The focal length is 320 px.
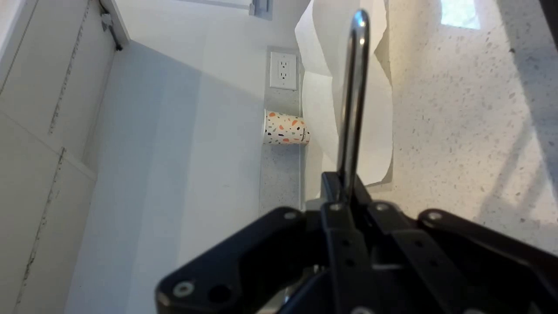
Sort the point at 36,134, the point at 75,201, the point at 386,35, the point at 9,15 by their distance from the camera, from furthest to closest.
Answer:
the point at 75,201 → the point at 36,134 → the point at 9,15 → the point at 386,35

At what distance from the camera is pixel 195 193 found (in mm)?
781

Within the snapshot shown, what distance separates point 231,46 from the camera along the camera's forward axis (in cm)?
94.5

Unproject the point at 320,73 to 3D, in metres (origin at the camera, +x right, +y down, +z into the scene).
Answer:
(0.064, -0.138, 0.520)

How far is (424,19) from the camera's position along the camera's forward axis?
310 millimetres

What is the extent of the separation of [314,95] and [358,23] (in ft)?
1.544

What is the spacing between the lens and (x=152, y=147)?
0.799m

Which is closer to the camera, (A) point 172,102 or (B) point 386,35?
(B) point 386,35

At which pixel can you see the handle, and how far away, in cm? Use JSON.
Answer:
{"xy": [355, 92], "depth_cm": 13.2}

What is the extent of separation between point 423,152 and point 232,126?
2.061ft

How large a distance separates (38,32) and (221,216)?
1.632 ft

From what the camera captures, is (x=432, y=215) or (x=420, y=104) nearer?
(x=432, y=215)

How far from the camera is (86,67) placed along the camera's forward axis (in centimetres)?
72.5

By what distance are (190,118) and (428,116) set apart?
0.670 metres

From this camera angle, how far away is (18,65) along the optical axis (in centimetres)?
47.2

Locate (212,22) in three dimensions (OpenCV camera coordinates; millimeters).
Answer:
(-208, -408, 963)

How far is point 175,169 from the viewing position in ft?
2.596

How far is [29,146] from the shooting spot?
0.500 m
